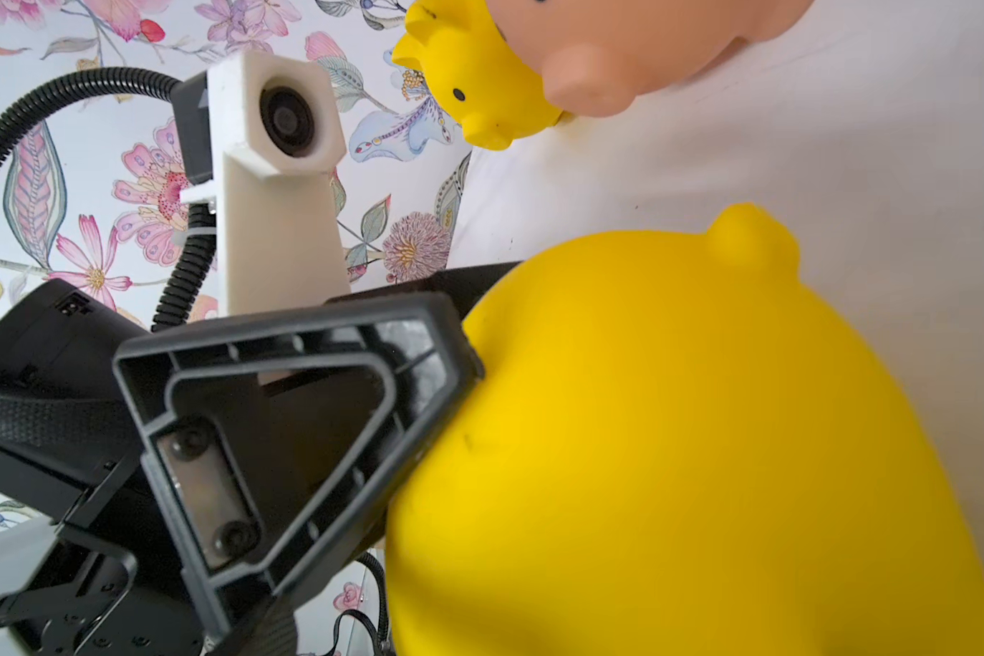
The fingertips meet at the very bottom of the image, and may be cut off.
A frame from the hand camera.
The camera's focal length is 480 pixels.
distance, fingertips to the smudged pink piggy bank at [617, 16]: 147 mm.
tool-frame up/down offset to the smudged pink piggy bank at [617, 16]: Up: 106 mm.
